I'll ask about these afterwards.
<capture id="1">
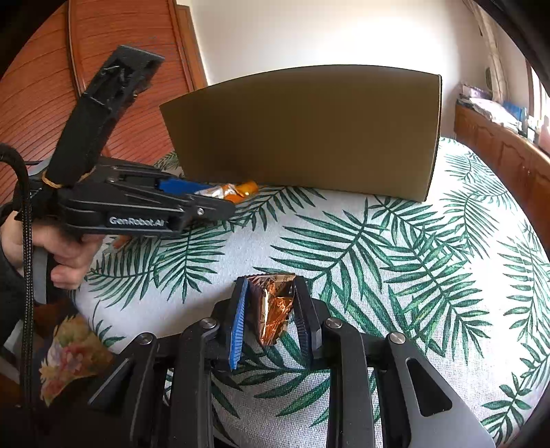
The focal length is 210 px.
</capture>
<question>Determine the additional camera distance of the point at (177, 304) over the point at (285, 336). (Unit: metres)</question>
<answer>The camera's distance to the point at (177, 304) is greater than its distance to the point at (285, 336) by 0.028 metres.</answer>
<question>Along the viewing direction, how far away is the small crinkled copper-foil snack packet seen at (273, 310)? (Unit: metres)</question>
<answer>Looking through the camera, the small crinkled copper-foil snack packet seen at (273, 310) is about 0.090 metres away.</answer>
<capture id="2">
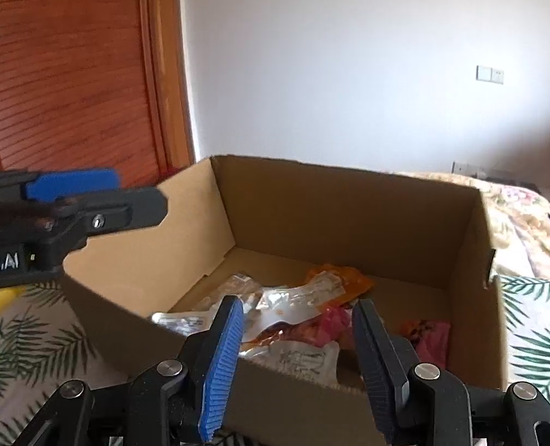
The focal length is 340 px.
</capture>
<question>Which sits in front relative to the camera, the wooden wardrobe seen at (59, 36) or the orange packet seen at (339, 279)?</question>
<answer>Of the wooden wardrobe seen at (59, 36) and the orange packet seen at (339, 279), the lower depth value goes to the orange packet.</answer>
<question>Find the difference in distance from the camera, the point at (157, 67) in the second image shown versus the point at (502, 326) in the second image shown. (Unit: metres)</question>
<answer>The distance from the camera to the point at (157, 67) in the second image shown minus the distance to the point at (502, 326) in the second image shown comes out to 1.011 metres.</answer>
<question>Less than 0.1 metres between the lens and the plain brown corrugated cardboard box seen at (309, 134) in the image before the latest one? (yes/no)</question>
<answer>no</answer>
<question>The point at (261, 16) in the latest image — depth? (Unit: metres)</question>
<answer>The range from the camera to the point at (261, 16) in the latest image is 1.781 metres.</answer>
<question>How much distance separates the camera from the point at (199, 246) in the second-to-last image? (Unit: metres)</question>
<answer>Judging by eye, the point at (199, 246) in the second-to-last image is 0.177 metres from the camera.</answer>
